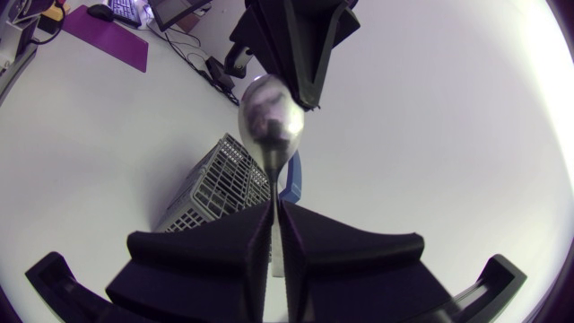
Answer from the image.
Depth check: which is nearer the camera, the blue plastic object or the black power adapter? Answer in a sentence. I'd say the blue plastic object.
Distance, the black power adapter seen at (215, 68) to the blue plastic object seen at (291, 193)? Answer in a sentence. It's about 0.985 metres.
